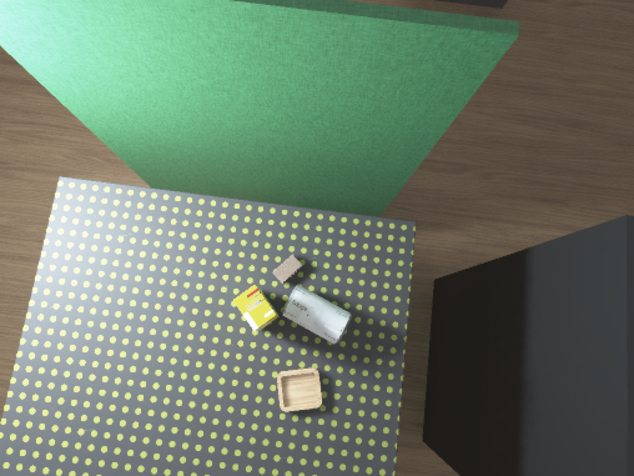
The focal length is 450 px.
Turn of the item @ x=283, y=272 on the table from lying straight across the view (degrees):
43
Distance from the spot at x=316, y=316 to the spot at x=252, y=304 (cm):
12.7
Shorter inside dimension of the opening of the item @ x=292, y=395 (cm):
5.8
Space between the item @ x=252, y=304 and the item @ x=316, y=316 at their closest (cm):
0.8
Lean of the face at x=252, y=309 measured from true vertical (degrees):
90
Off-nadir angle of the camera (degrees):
11
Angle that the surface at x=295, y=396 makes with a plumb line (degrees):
90
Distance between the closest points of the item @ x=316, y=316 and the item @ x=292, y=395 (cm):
6.1
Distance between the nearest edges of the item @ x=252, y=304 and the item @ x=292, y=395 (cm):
9.0
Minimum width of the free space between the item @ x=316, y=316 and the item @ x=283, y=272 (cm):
2.4
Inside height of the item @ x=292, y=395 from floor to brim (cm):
0.8
